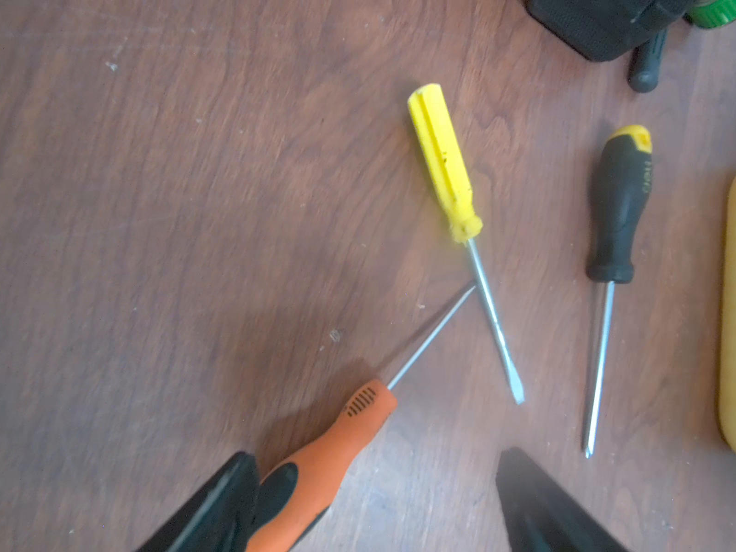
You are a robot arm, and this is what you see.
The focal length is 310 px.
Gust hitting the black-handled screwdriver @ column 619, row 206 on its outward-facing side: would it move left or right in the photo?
Left
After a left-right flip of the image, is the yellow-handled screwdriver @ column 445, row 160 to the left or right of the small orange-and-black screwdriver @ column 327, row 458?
Left
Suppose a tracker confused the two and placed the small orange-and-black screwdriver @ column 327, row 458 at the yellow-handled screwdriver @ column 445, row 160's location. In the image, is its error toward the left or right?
Right
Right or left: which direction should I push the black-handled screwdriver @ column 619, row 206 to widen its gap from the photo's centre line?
Right
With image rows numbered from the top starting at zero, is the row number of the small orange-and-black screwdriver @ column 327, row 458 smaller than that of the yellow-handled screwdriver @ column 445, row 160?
No
